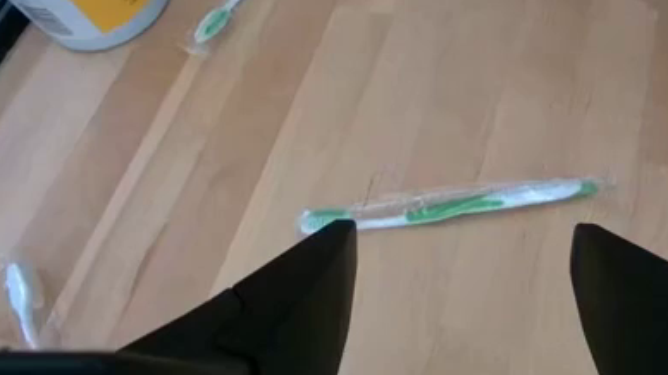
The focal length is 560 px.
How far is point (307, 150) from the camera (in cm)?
37.9
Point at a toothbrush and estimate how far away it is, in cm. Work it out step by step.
Location: (441, 205)
Endpoints: (299, 224), (600, 187)
Size in pixels = sqrt((600 - 299)^2 + (224 - 187)^2) = 303 px
Real size: about 19.0 cm
Distance from the camera = focal length * real size / size in pixels = 560 * 19.0 / 303 = 35.1 cm
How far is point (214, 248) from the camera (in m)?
0.35
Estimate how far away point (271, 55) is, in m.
0.41
